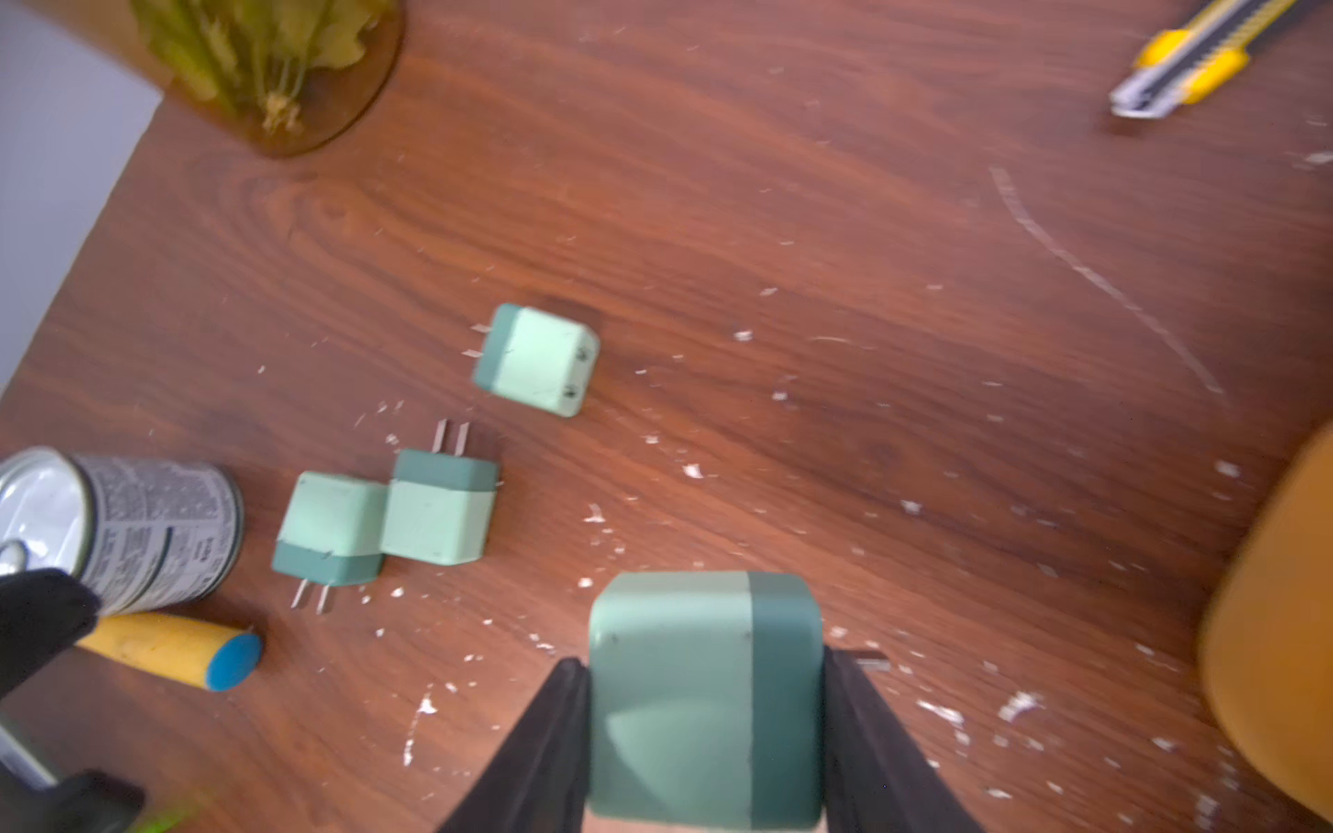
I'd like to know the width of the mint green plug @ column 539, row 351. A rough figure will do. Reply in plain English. Somewhere near 2 in.
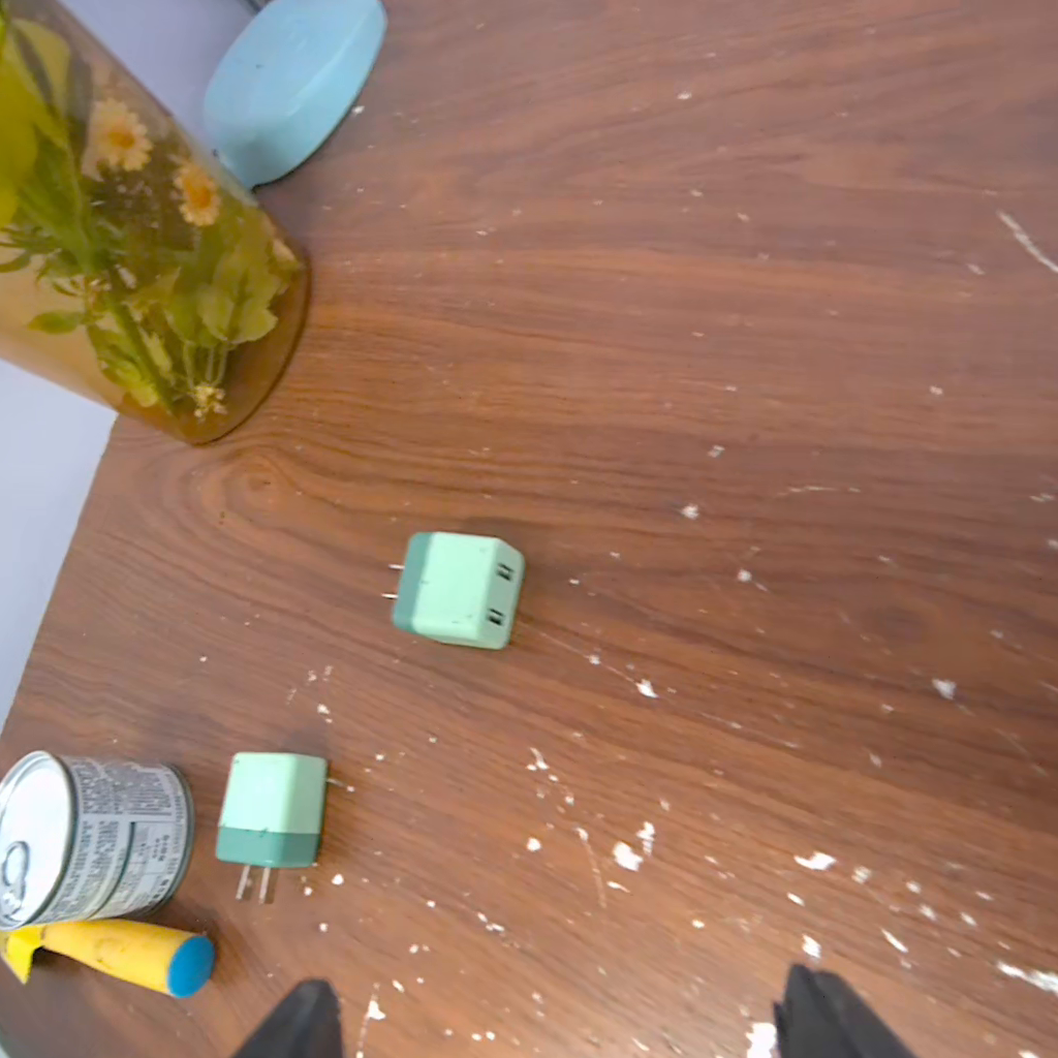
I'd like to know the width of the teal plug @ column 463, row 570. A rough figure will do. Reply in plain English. Somewhere near 2 in.
